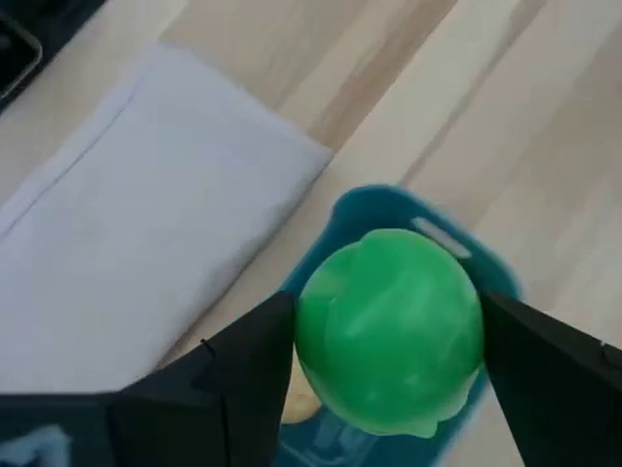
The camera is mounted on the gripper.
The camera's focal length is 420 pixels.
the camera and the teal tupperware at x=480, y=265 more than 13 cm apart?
Yes.
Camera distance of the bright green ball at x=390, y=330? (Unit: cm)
Approx. 7.6 cm.
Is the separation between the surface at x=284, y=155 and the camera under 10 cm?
No.
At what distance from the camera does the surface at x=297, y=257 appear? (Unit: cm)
Approx. 24.4 cm.
